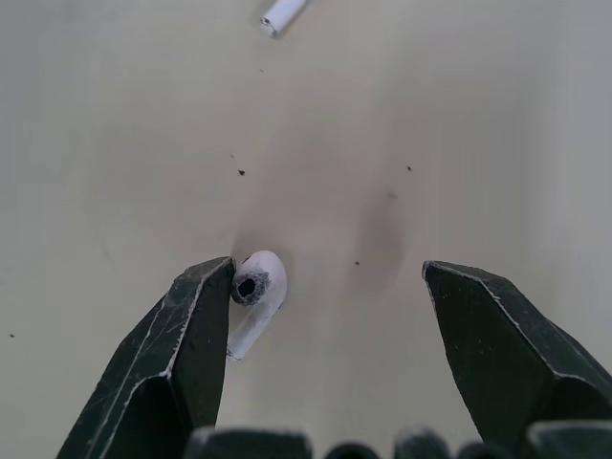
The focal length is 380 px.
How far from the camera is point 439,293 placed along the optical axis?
0.094 metres

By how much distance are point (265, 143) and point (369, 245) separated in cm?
4.4

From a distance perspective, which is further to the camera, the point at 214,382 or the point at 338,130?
the point at 338,130

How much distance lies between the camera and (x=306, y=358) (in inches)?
4.34

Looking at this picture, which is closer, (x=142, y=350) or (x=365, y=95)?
(x=142, y=350)

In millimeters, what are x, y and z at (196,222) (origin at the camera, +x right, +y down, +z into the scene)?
(-34, -3, 109)

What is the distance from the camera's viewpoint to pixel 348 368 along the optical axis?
11.0 centimetres

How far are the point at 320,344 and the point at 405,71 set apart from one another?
87mm

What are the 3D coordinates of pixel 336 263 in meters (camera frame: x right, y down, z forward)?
(0.007, 0.009, 0.113)

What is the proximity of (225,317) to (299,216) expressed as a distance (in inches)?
1.51

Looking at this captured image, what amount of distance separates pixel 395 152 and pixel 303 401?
7.9 cm

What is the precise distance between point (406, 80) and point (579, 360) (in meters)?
0.088

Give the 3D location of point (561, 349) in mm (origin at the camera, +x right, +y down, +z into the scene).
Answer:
(42, 20, 62)

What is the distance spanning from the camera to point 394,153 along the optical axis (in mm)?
115

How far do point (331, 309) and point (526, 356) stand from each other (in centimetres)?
5.7

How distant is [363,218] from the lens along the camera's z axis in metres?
0.113

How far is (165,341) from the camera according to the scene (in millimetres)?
64

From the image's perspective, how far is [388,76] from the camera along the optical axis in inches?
4.54

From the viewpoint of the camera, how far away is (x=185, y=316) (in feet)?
0.223

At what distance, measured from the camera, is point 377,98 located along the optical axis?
11.5 centimetres

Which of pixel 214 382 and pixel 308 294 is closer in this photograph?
pixel 214 382
